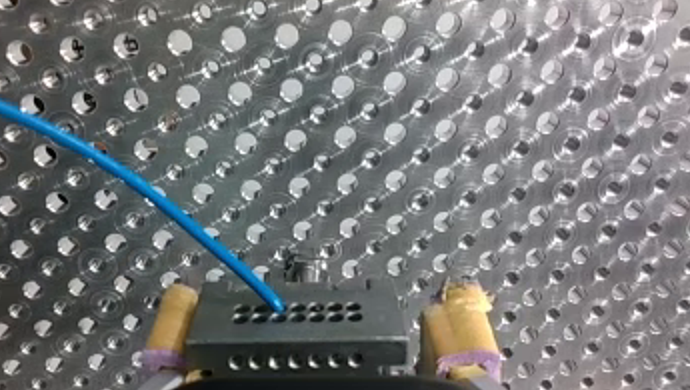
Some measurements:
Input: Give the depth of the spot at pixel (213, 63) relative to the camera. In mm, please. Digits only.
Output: 227
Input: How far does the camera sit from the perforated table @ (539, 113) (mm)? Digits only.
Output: 243
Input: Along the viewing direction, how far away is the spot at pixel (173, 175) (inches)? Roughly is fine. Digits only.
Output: 10
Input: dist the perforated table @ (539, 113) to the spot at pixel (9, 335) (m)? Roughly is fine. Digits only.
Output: 0.25
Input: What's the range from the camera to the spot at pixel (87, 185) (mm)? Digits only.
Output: 241
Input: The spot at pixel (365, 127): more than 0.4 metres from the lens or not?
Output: no
